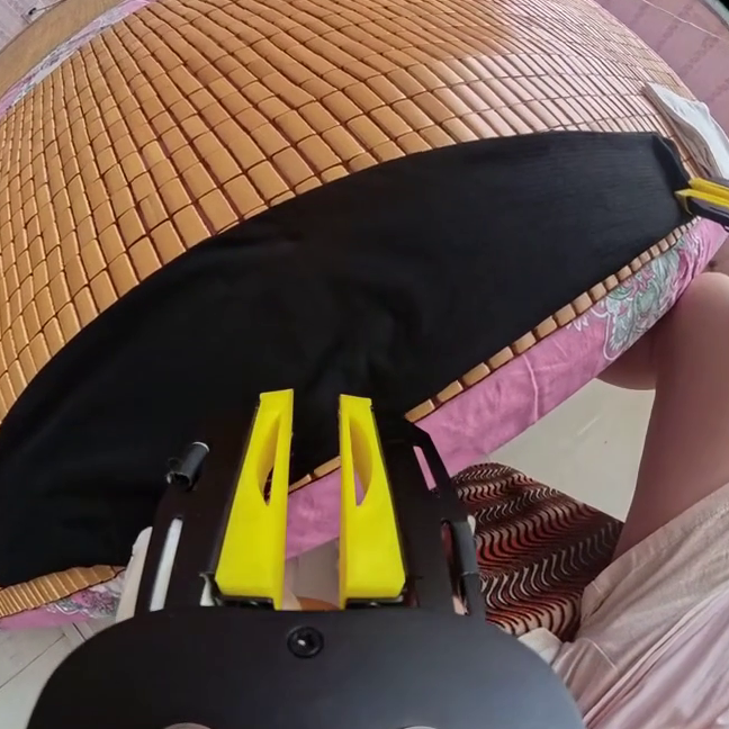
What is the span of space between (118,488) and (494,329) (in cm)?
33.1

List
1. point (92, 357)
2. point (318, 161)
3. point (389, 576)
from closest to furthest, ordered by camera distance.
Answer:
point (389, 576) < point (92, 357) < point (318, 161)

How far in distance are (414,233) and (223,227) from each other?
0.16 m

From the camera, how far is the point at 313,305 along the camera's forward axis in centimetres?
22.6

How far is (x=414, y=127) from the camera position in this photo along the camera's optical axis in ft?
0.84

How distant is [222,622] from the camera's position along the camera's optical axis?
1.59 inches

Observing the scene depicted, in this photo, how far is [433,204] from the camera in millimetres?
239

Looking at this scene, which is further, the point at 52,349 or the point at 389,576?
the point at 52,349

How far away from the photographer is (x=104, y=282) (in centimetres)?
22.5

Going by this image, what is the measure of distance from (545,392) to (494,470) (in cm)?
50.9

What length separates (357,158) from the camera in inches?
9.94

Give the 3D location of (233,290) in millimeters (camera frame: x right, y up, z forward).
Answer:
(-97, 57, 222)

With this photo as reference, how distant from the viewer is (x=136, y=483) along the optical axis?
0.650 feet

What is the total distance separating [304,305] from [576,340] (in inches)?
9.43

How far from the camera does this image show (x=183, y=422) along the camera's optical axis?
8.27 inches

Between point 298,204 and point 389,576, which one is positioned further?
point 298,204

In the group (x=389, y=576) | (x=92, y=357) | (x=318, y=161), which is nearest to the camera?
(x=389, y=576)

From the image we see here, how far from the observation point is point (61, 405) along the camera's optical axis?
195 mm

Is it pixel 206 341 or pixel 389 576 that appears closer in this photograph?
pixel 389 576

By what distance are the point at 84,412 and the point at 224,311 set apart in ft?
0.51

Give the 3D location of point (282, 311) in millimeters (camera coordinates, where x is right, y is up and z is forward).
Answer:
(-59, 40, 224)

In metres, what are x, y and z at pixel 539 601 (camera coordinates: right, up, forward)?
(0.216, -0.264, 0.274)

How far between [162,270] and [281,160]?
14.5 centimetres
